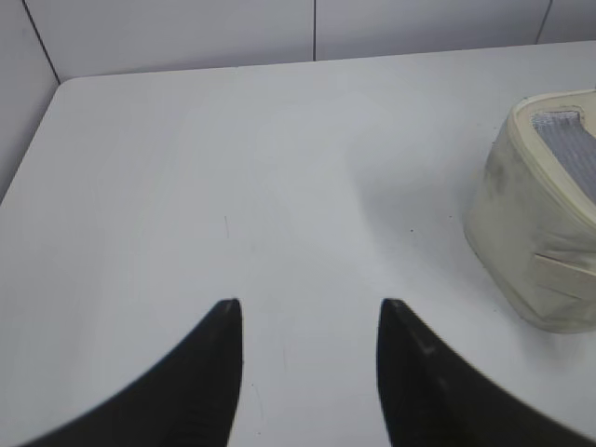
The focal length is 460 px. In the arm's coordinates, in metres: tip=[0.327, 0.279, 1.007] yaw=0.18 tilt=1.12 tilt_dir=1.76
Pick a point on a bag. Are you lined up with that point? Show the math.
Bag: at (532, 214)
Going straight down, the gripper lands: below the picture
Offset right in the picture ≈ 0.170 m
Offset up in the picture ≈ 0.180 m
Picture right, in the arm's axes = (cos(yaw), sin(yaw)) = (cos(0.18), sin(0.18)) = (0.984, 0.179)
Picture up, in the arm's axes = (-sin(yaw), cos(yaw)) = (-0.179, 0.984)
Move = offset right × picture right + offset up × picture up = 0.170 × (0.984, 0.179) + 0.180 × (-0.179, 0.984) = (0.135, 0.208) m
New position = tip + move = (0.327, 0.279) + (0.135, 0.208) = (0.462, 0.487) m
Distance to move = √(0.135² + 0.208²) = 0.248 m
Lined up (within 0.02 m)? 0.248 ≥ 0.02, so no
